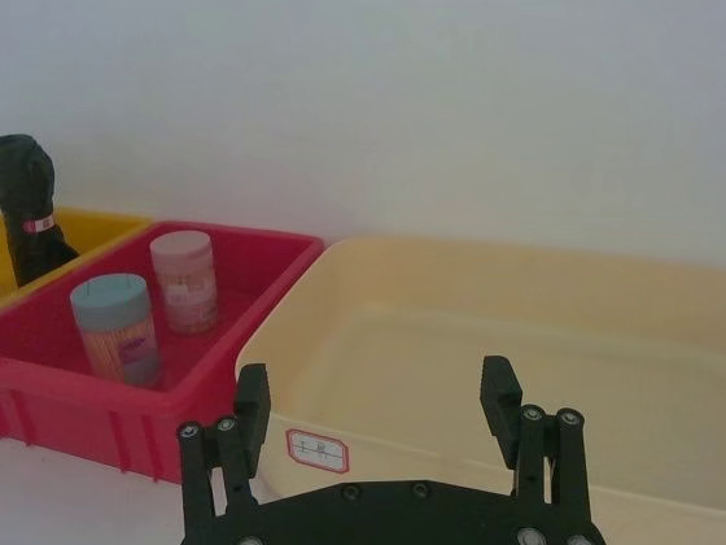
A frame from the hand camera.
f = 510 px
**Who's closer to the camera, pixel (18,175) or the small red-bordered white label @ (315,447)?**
small red-bordered white label @ (315,447)

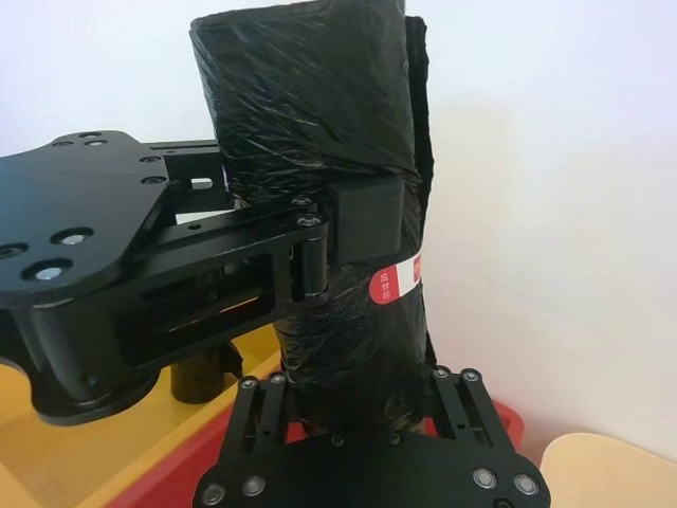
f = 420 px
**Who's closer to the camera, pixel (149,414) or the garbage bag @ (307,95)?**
garbage bag @ (307,95)

